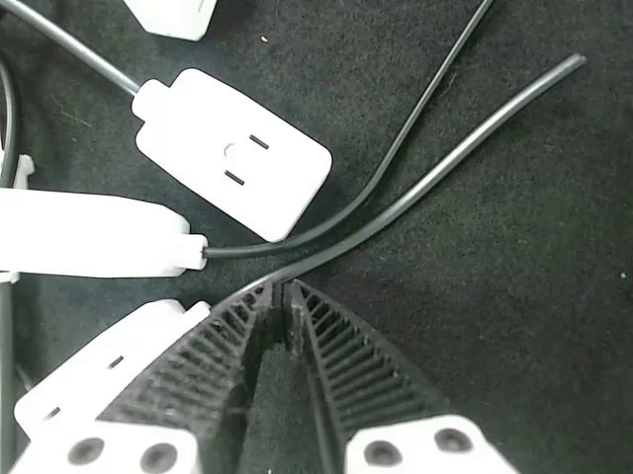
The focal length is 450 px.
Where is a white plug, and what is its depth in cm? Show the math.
Location: (208, 133)
Endpoints: (195, 191), (254, 101)
Apparent size = √((254 - 195)² + (191 - 101)²) = 108 px
Real size ≈ 2.9 cm
Depth = focal length × real size / apparent size = 450 × 2.9 / 108 = 12.1 cm
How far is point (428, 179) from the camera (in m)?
0.133
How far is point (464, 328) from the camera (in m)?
0.131
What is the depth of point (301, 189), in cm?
11.9
